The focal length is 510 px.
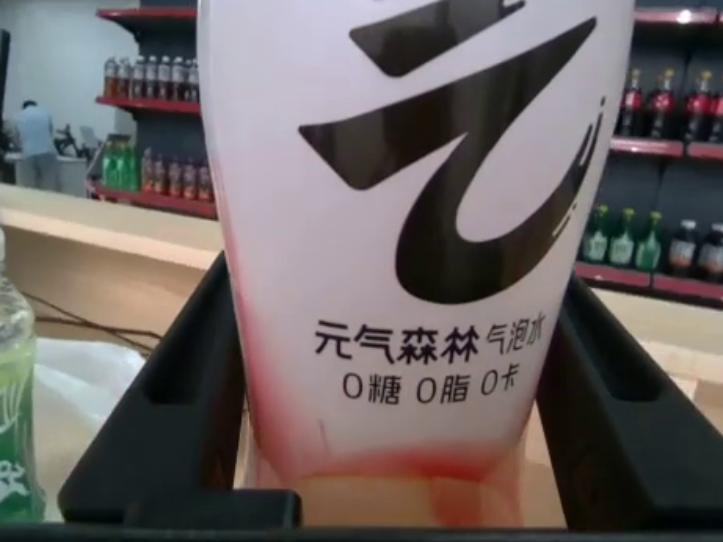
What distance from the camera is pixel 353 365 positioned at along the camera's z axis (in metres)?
0.077

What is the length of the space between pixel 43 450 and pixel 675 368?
1.591 ft

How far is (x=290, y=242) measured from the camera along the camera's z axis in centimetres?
6.9

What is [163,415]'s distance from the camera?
3.04 inches

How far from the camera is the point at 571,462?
0.288 feet

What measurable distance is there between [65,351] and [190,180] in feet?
6.225

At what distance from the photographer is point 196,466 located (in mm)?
70

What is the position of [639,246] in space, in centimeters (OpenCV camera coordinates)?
(92.0, -8.0, 173.1)

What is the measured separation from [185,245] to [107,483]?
0.463 meters

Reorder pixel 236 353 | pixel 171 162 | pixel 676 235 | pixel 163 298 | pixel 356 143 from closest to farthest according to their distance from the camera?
pixel 356 143, pixel 236 353, pixel 163 298, pixel 676 235, pixel 171 162

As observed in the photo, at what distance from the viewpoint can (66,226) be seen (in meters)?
0.557

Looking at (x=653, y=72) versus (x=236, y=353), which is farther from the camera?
(x=653, y=72)

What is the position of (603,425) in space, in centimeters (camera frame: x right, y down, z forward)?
(3.6, 2.3, 7.7)

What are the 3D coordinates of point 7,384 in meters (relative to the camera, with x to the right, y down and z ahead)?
(-0.212, 0.068, 0.300)

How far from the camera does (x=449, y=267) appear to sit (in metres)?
0.070

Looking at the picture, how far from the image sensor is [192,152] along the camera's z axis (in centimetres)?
238.2

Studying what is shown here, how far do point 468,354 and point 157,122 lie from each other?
263.7 cm

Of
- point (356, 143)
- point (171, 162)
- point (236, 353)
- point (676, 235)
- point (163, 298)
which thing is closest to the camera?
point (356, 143)

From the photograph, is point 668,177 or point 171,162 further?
point 171,162

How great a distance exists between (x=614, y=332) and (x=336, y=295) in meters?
0.053

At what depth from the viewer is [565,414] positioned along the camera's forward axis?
9.1 cm

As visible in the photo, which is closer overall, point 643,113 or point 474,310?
point 474,310
